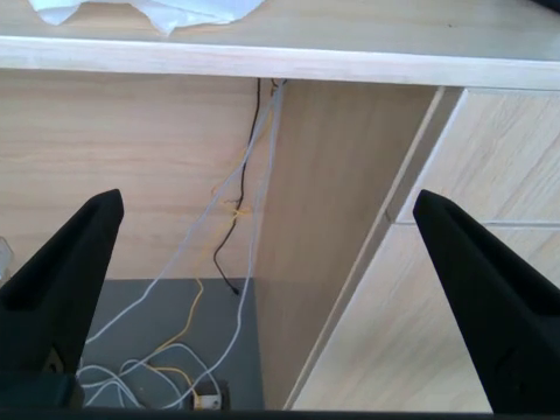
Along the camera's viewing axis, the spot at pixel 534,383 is 82mm out.
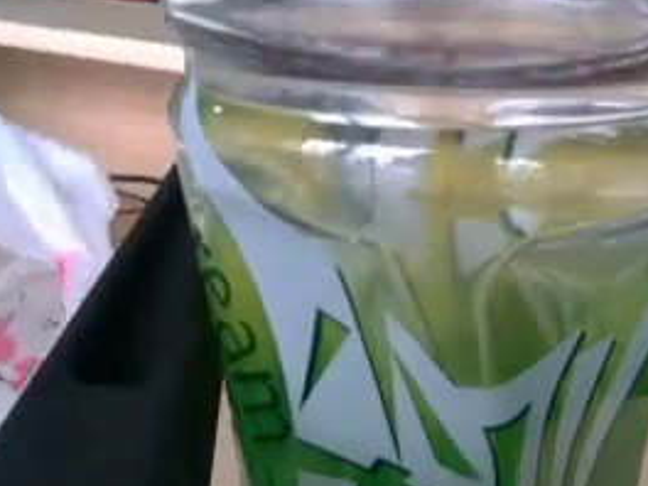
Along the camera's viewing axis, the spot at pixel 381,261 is 82mm out.
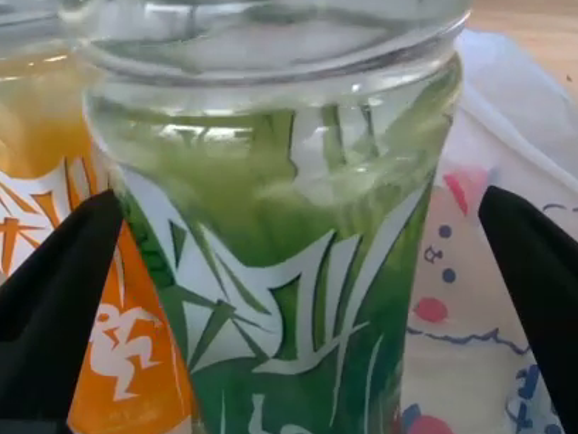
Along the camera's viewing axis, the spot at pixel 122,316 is 132mm out.
